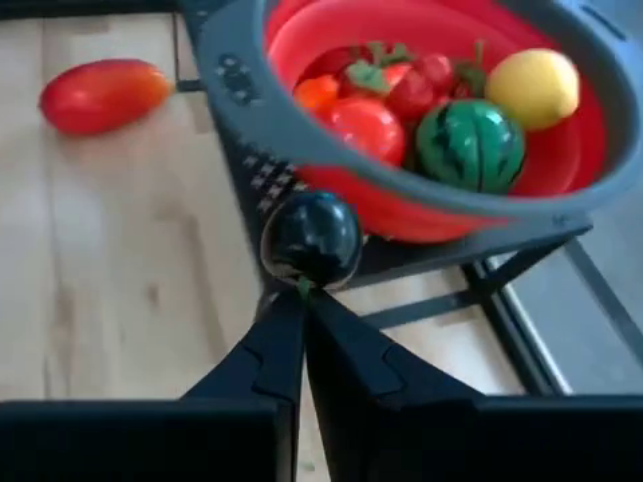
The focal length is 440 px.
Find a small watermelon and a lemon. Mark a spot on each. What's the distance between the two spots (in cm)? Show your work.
Small watermelon: pixel (469, 135), depth ≈ 20.7 cm
Lemon: pixel (532, 82), depth ≈ 22.5 cm
Offset across the image ≈ 5.3 cm
Depth offset = 22.5 − 20.7 = 1.8 cm
Straight-line distance = √(offset across the image² + depth offset²) = √(5.3² + 1.8²) = 5.6 cm
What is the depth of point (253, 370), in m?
0.065
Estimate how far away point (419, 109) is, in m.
0.229
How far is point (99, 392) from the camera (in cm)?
30.8
